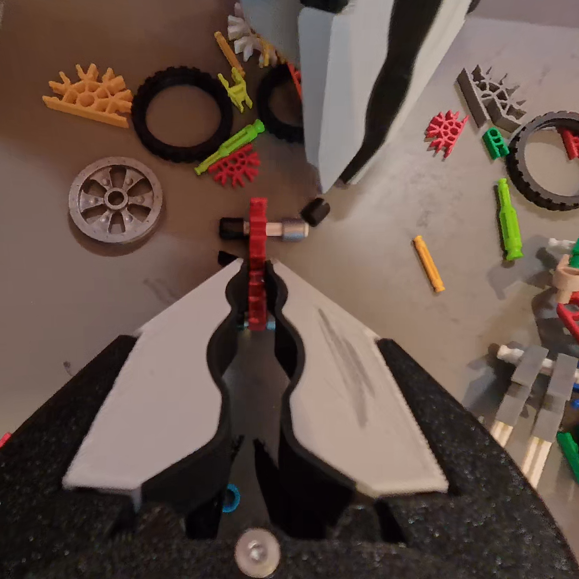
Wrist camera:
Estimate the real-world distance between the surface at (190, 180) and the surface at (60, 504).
5.5 inches

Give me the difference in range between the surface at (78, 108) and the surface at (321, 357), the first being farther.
2.9 inches

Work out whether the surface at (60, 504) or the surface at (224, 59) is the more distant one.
The surface at (224, 59)

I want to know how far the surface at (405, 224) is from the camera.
7.0 inches

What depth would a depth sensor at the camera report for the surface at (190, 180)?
6.7 inches

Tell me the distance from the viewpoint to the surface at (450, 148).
7.3 inches

